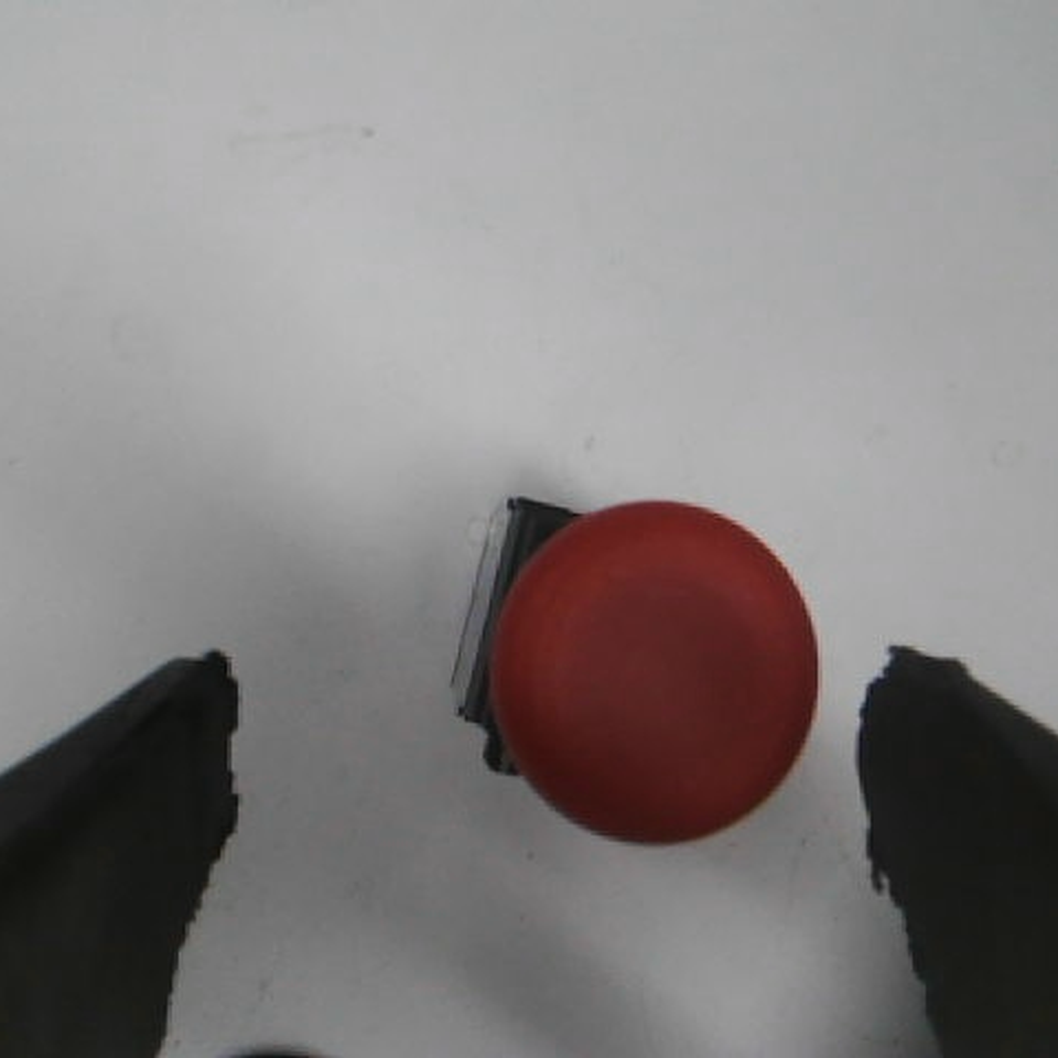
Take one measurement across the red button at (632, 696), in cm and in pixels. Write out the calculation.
True size ~ 3.9 cm
Opposite edges: (605, 836), (671, 503)
Size in the image = sqrt((671 - 605)**2 + (836 - 503)**2) = 339 px
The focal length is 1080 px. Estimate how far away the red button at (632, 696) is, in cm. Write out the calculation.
Distance from the camera = focal length * true size / size in the image = 1080 * 3.9 / 339 = 12.4 cm
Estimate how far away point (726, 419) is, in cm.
20.6
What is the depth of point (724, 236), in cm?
20.8
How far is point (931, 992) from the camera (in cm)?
10.0
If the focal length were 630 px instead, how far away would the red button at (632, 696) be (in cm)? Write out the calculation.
Distance from the camera = focal length * true size / size in the image = 630 * 3.9 / 339 = 7.2 cm
